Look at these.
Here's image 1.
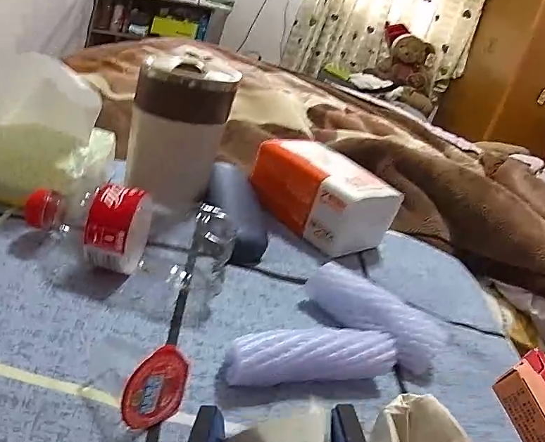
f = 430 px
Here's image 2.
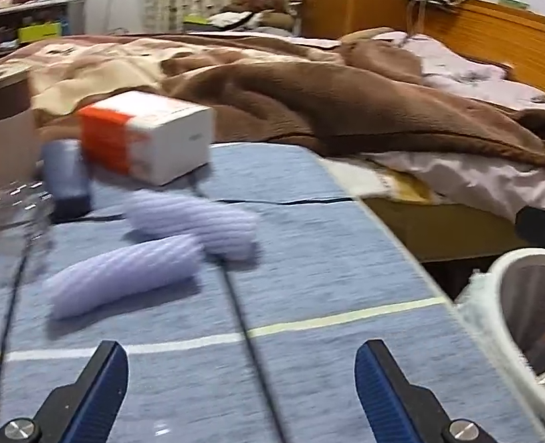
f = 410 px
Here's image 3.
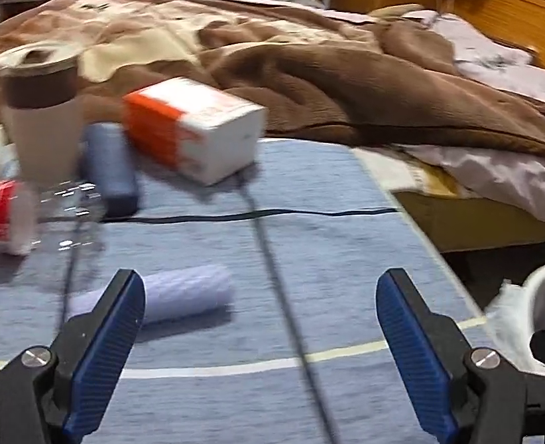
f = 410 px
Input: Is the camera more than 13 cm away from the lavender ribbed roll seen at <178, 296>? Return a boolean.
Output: true
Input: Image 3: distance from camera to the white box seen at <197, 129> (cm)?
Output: 37 cm or so.
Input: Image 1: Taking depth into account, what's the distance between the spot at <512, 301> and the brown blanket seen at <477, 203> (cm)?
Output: About 19 cm apart.
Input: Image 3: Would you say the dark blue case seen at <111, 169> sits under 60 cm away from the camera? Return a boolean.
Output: true
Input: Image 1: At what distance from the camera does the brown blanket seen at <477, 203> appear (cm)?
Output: About 72 cm.
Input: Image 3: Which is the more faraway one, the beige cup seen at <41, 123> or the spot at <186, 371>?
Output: Farther: the beige cup seen at <41, 123>
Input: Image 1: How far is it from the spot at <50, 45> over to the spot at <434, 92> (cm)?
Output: About 219 cm, straight-line.
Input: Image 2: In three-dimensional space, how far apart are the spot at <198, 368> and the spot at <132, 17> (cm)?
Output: Around 267 cm, point to point.
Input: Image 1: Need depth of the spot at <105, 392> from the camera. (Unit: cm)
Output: About 20 cm.
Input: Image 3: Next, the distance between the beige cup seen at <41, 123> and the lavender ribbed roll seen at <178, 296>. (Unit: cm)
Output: approx 20 cm
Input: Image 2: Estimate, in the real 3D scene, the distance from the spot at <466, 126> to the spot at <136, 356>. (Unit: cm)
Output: It's about 75 cm.
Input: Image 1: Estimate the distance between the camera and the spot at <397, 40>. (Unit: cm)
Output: Close to 242 cm.
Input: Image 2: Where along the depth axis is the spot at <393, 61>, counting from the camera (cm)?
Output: It's roughly 104 cm from the lens.
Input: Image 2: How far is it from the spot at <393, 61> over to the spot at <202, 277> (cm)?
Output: Roughly 97 cm.
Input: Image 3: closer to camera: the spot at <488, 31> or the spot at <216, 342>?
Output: The spot at <216, 342> sits closer.
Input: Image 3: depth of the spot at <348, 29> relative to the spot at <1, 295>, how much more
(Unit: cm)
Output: 114 cm.
